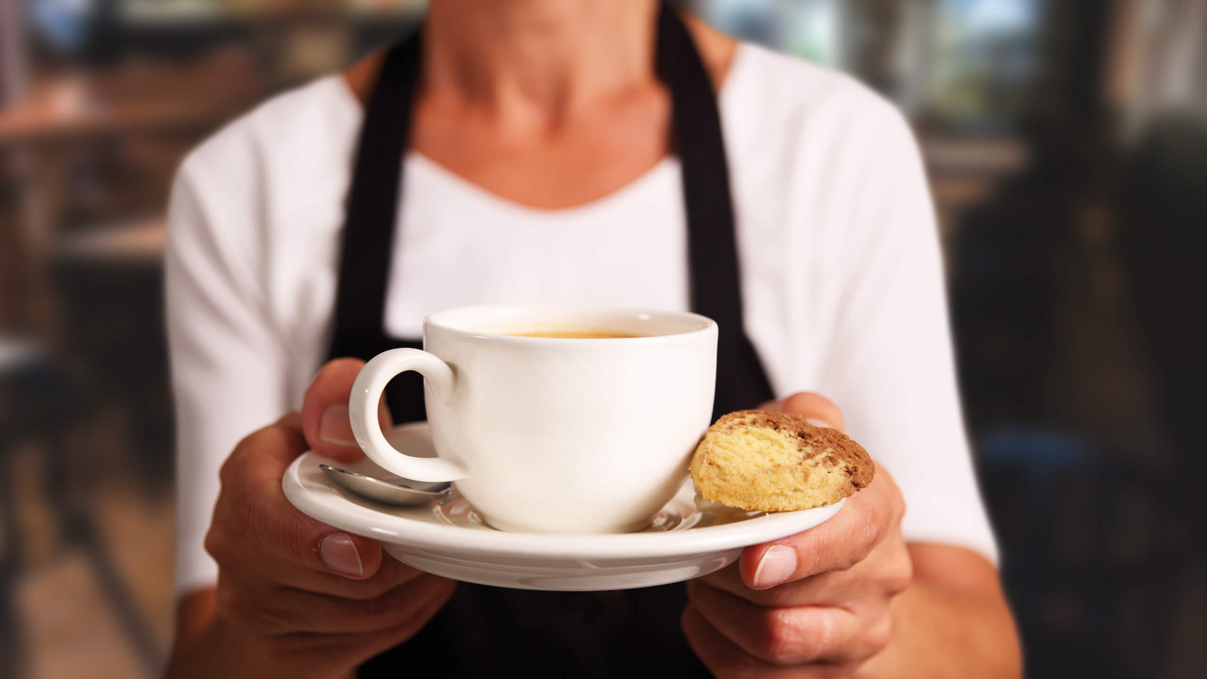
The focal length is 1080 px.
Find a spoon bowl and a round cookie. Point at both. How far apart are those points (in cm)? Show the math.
Spoon bowl: pixel (388, 487), depth ≈ 33.3 cm
Round cookie: pixel (777, 464), depth ≈ 31.0 cm
Offset in the image plane ≈ 11.7 cm
Depth offset = 33.3 - 31.0 = 2.3 cm
Straight-line distance = √(offset in the image plane² + depth offset²) = √(11.7² + 2.3²) = 11.9 cm
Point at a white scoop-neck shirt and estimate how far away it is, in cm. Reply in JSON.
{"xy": [601, 249], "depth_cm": 55.4}
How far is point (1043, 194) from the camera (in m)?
0.666
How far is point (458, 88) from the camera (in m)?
0.614
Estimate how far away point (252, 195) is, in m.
0.580
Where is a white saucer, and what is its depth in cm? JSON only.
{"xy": [537, 553], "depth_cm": 27.2}
